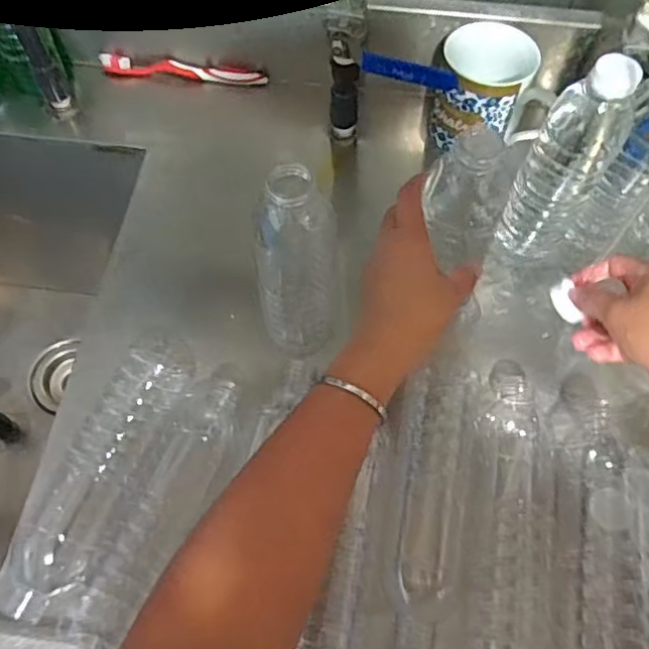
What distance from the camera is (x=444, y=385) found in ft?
1.595

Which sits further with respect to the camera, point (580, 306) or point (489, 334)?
point (489, 334)

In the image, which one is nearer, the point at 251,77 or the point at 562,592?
the point at 562,592

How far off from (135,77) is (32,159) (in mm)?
386

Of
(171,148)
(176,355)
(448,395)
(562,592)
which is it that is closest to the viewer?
(562,592)

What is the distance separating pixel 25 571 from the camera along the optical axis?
42.7 cm

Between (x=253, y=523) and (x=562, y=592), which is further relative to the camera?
(x=562, y=592)

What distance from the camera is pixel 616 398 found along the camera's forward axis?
53.1 centimetres

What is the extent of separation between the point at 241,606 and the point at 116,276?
1.230 ft

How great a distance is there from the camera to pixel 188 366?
1.773 ft

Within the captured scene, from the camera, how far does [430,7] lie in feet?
1.971

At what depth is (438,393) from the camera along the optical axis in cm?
48.3

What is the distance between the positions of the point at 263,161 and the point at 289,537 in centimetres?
49.7

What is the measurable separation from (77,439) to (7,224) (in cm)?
68.5

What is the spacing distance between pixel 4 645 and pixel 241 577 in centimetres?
25.2

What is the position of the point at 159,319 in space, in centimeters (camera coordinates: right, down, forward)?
(-15.1, -0.4, 56.3)

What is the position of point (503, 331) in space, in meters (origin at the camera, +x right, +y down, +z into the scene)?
(0.162, 0.006, 0.556)

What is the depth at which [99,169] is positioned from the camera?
1.027m

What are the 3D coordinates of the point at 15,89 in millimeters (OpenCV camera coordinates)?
(-350, -266, 696)

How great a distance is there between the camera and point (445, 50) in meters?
0.584

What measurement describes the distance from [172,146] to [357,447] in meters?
0.440

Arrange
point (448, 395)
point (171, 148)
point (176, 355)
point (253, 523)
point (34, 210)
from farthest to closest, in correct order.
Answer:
point (34, 210), point (171, 148), point (176, 355), point (448, 395), point (253, 523)

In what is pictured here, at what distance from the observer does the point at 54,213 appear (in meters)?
1.034
